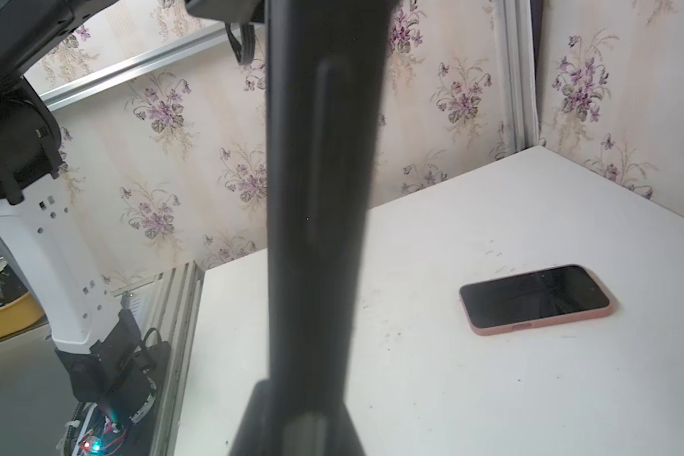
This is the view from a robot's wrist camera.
**What would you say the width of the pink case is?**
~7.1 cm

**At what distance from the camera does the pink case appear?**
~46.0 cm

